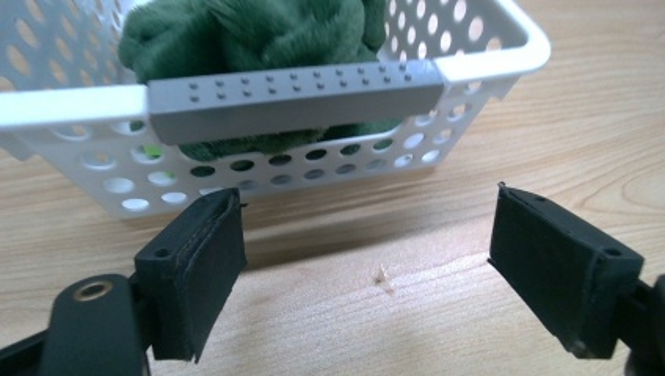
distance to the spot at (582, 88) minus distance to the spot at (223, 130): 5.3 inches.
foreground pick, the spot at (631, 232) vs the spot at (306, 163): The spot at (306, 163).
distance camera to the spot at (72, 28): 5.5 inches.
depth reading for the spot at (303, 110): 3.7 inches.
depth at the spot at (620, 229): 6.5 inches.
the spot at (223, 130) ↔ the spot at (72, 28) distance: 4.1 inches.
3D dist the spot at (620, 229) to the spot at (303, 110): 6.8 inches.
the spot at (306, 163) ↔ the spot at (582, 88) distance: 8.2 inches.
